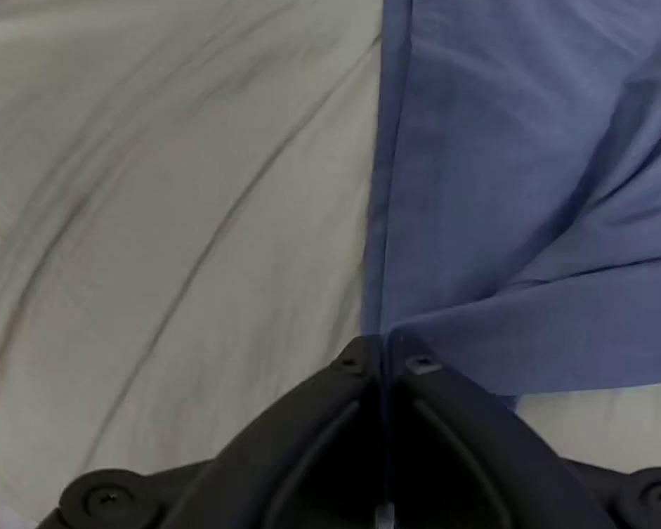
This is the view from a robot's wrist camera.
**Pick the nearer of point (336, 31) and point (593, 275).**
point (593, 275)

**If I'm looking through this camera, how far away is point (470, 441) (centimeters)?**
6.8

**how much further is point (622, 57) than point (354, 180) from the cam
(Unit: centimeters)**
3.4

**What distance separates point (363, 143) from the camera (centimeters)?**
15.7

